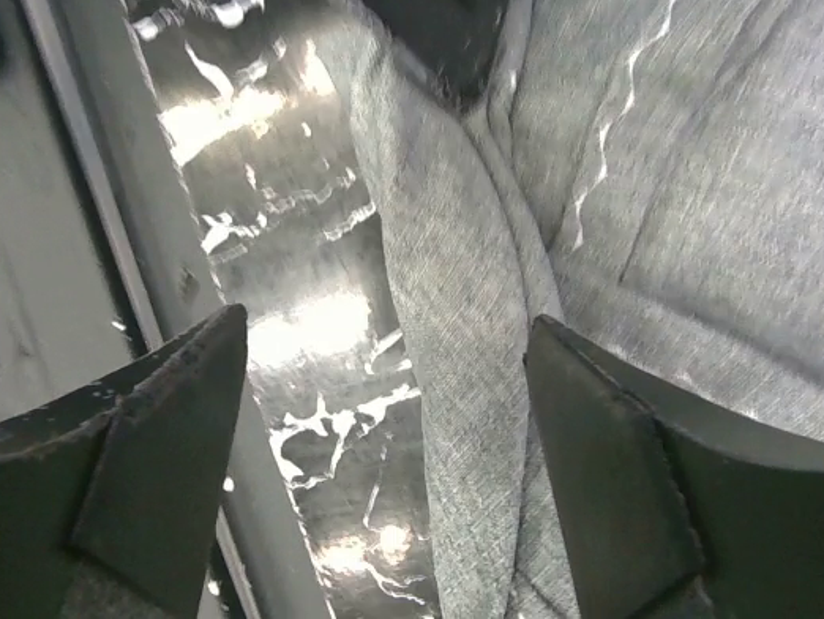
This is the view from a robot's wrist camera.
How far apart sideways are the gripper tips and the cloth @ (662, 169), and in what direction? right by 0.091 meters
Please estimate how far the cloth @ (662, 169) lies ahead of the gripper tips along its pointing axis. 0.065 meters
